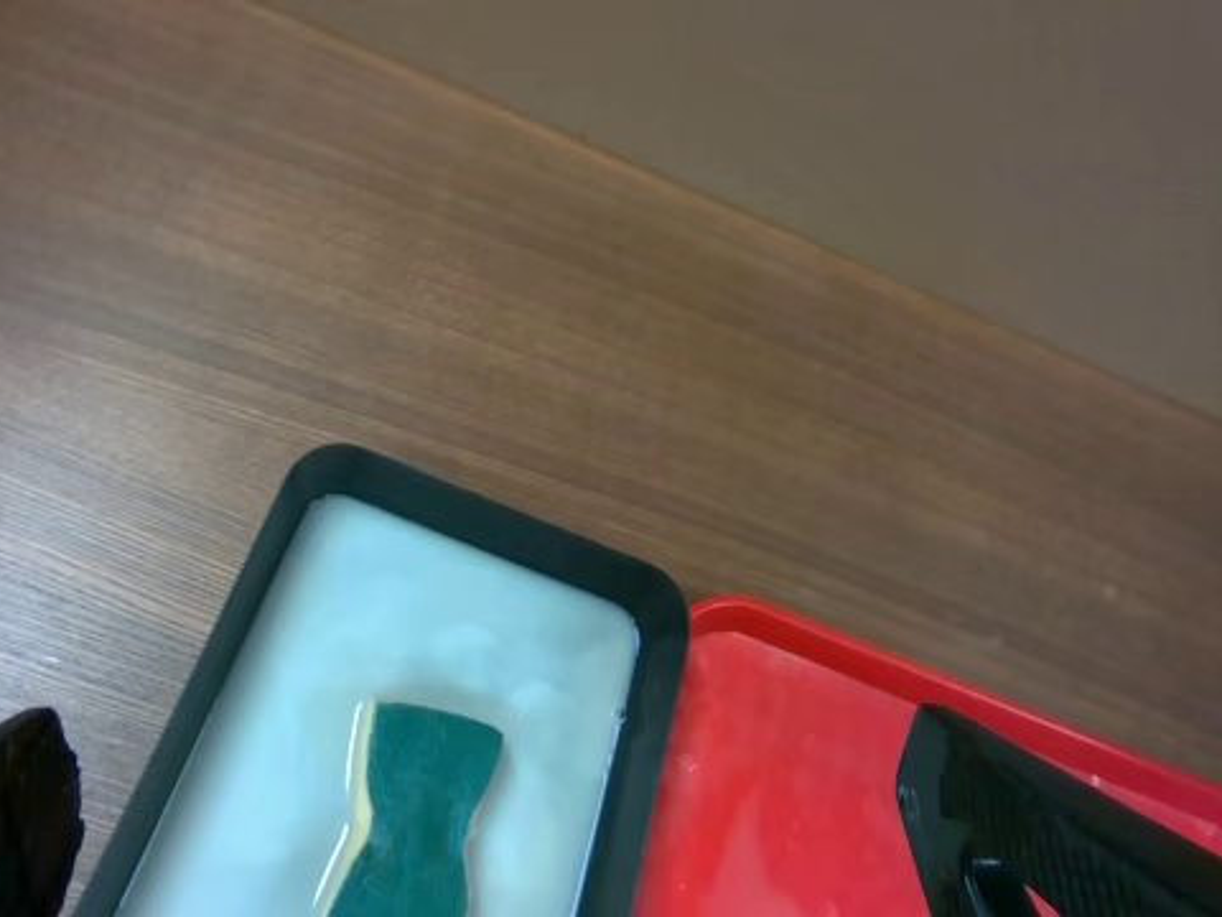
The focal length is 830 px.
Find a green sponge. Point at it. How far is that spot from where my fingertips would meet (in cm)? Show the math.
Where the fingertips would meet: at (482, 753), depth ~ 9.5 cm
Green sponge: at (423, 750), depth ~ 32.5 cm
Forward = object depth - fingertip depth = 32.5 - 9.5 = 23.0 cm
Right of the fingertips ~ -2.6 cm
Down from the fingertips ~ 8.0 cm
Straight-line distance = sqrt(forward**2 + right**2 + down**2) = sqrt(23.0**2 + (-2.6)**2 + 8.0**2) = 24.5 cm
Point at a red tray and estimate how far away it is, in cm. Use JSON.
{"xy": [780, 841], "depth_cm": 36.8}
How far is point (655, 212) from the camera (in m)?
0.525
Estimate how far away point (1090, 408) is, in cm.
54.0
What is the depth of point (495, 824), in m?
0.345
